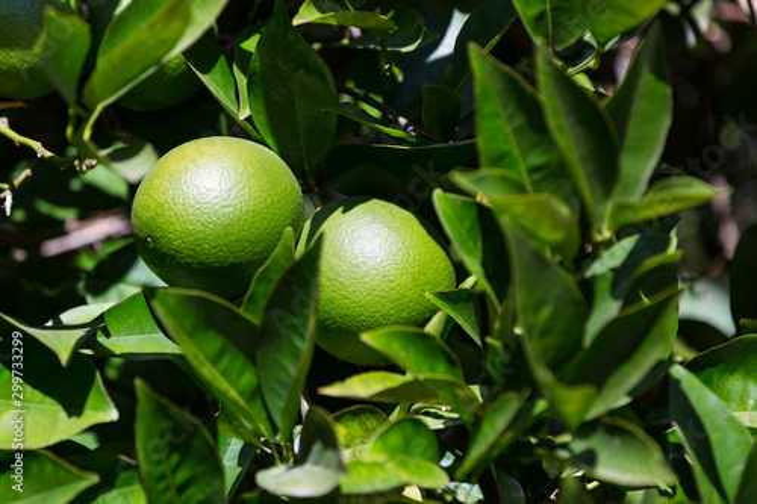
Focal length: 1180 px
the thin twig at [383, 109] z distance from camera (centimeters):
58.5
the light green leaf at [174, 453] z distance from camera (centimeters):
44.6
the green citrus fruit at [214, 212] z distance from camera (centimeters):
49.9
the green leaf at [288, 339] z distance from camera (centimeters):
43.8
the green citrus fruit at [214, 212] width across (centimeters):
7.3
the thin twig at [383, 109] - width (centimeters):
0.4
